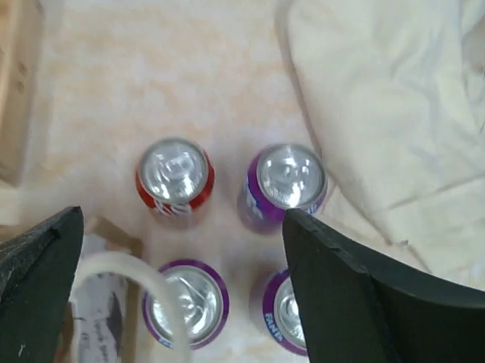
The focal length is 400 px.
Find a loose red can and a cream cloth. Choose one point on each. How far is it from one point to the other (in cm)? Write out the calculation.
Loose red can: pixel (174, 174), depth ~ 30.7 cm
Cream cloth: pixel (406, 120), depth ~ 39.3 cm
Difference across the image ~ 23.4 cm
Depth difference = 39.3 - 30.7 = 8.6 cm
Straight-line distance = sqrt(difference across the image**2 + depth difference**2) = sqrt(23.4**2 + 8.6**2) = 24.9 cm
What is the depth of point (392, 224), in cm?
37.6
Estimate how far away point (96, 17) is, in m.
0.49
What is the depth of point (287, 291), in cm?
28.1
